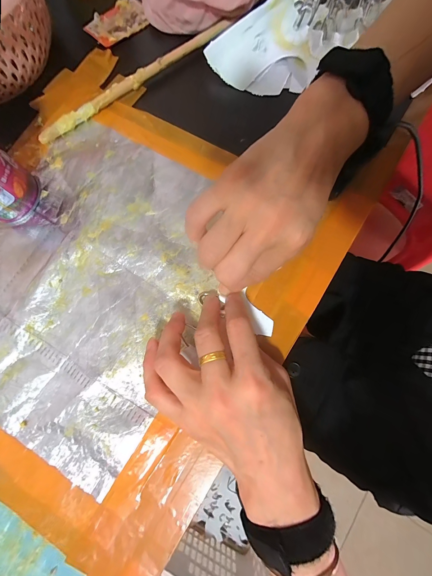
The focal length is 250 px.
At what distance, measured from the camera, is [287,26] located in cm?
26.6

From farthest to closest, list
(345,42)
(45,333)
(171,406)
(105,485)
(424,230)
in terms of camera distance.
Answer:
(424,230) > (345,42) > (45,333) > (105,485) > (171,406)

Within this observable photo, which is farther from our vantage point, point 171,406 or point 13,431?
point 13,431

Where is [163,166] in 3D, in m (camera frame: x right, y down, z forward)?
(-0.055, -0.128, 0.266)

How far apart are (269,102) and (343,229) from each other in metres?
0.173

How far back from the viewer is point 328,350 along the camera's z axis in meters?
0.377

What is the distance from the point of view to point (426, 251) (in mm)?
609

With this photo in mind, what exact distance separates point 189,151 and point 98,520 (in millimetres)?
339

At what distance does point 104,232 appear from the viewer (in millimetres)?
245

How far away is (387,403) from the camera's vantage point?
0.892 feet

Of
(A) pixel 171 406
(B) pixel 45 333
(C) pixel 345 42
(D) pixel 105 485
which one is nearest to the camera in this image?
(A) pixel 171 406

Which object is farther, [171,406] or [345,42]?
[345,42]

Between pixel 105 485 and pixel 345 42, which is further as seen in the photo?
pixel 345 42

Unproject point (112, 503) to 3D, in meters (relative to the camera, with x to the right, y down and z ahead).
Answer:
(-0.080, 0.166, 0.195)

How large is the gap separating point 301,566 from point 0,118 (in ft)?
1.809

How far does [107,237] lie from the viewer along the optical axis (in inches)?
9.62

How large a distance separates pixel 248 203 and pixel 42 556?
0.295m

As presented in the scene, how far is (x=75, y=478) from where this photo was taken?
19.9 centimetres

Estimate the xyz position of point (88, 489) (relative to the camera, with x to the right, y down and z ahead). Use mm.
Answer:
(-99, 157, 198)

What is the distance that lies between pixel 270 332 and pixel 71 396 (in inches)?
7.01

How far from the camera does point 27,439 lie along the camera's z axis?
0.206 metres

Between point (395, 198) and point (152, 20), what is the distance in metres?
0.565

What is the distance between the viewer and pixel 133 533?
0.628ft
